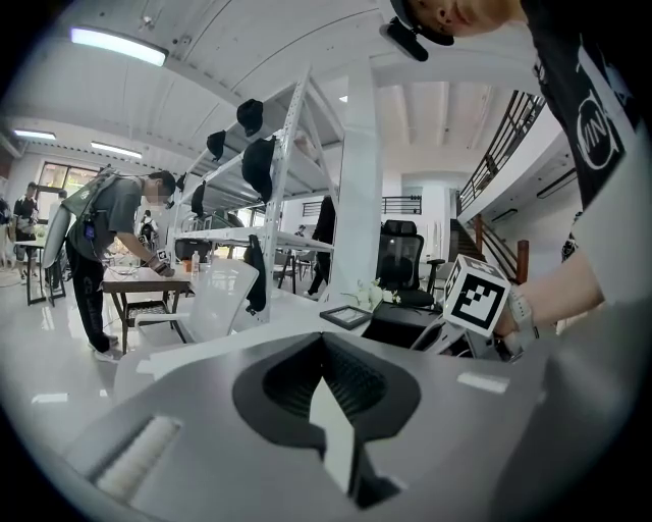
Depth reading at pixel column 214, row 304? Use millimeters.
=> Roughly 475 mm.
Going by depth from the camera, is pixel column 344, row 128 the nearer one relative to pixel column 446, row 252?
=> Yes.
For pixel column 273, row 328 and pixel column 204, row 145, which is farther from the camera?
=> Pixel column 204, row 145.
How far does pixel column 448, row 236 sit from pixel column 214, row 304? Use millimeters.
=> Roughly 3100 mm.
